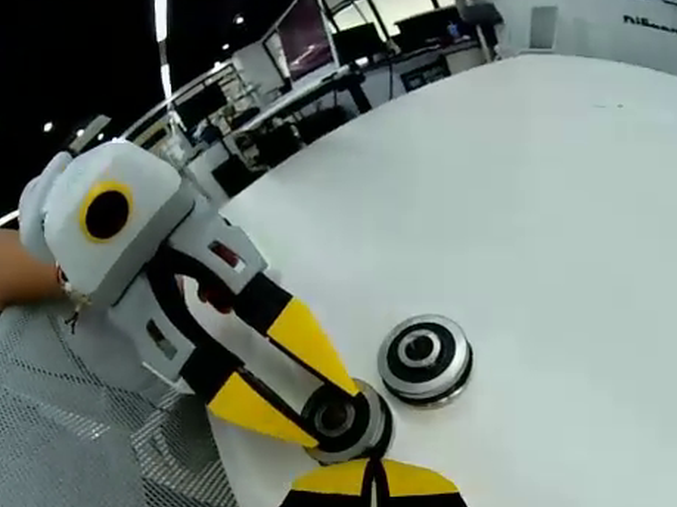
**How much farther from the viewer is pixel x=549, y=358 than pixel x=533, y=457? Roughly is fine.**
1 inch

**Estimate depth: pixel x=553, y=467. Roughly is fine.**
3 inches

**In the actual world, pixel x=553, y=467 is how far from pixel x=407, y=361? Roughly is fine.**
3 inches

